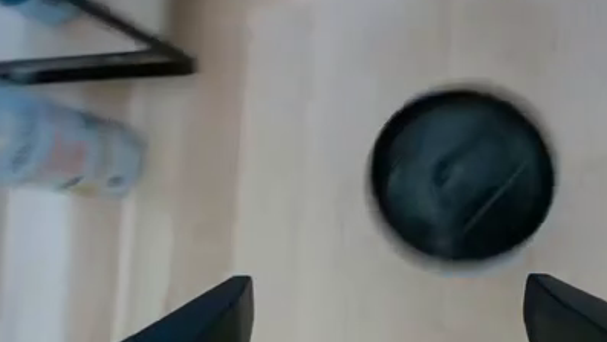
What's the depth to the spot at (46,240), in cm? A rough figure will do. Answer in a sentence. -> It's roughly 39 cm from the lens.
Find the distance between the spot at (506,29) and the camera. [cm] A rough figure will do. Tell me briefly. -> Roughly 29 cm.
What distance is the spot at (545,234) from the camera at, in cm? A rough figure will do. Tell me briefly. -> Roughly 27 cm from the viewpoint.
Looking at this photo, what's the depth of the spot at (19,217), in cm? A rough figure will do. Tell me briefly. -> Estimated at 40 cm.
How far back from the lens is the spot at (55,139), in cm? A rough figure will do. Tell me briefly. -> Around 30 cm.
Checking: how far is the spot at (502,60) from my camera right now, in cm? A rough figure will do. Tell me briefly. -> 29 cm from the camera.
